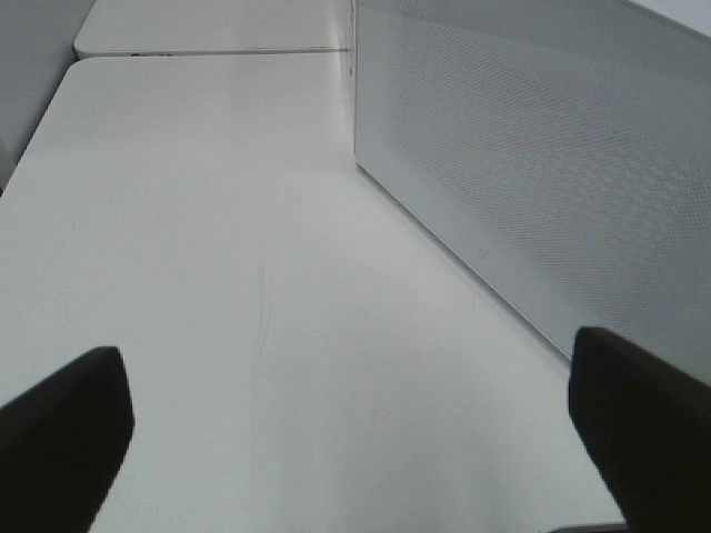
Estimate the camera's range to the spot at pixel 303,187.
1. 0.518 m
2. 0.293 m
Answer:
1. 0.518 m
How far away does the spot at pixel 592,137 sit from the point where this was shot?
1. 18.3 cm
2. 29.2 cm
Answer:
2. 29.2 cm
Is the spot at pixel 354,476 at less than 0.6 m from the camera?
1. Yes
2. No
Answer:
1. Yes
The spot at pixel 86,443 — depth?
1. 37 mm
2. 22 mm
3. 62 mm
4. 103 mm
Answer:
4. 103 mm
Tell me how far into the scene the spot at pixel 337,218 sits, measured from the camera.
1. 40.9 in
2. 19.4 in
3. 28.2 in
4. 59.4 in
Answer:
2. 19.4 in
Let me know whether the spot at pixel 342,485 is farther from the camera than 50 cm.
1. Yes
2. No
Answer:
2. No
